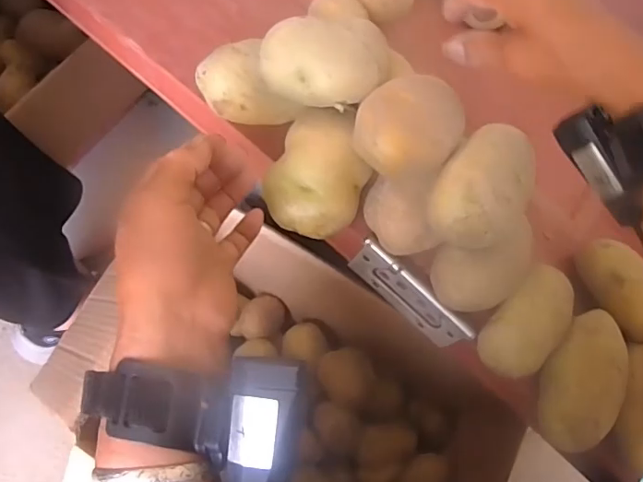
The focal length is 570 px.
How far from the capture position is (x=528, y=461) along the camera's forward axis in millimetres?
534

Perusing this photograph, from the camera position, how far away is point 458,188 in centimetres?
33.8

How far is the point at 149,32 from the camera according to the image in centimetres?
42.2

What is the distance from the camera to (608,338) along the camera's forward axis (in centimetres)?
36.7

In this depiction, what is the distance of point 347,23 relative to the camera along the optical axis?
358 mm

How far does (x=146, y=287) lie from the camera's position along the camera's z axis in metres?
0.245

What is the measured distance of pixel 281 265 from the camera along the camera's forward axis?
650 mm

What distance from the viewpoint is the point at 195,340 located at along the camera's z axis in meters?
0.252

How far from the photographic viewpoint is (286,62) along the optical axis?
0.340 metres
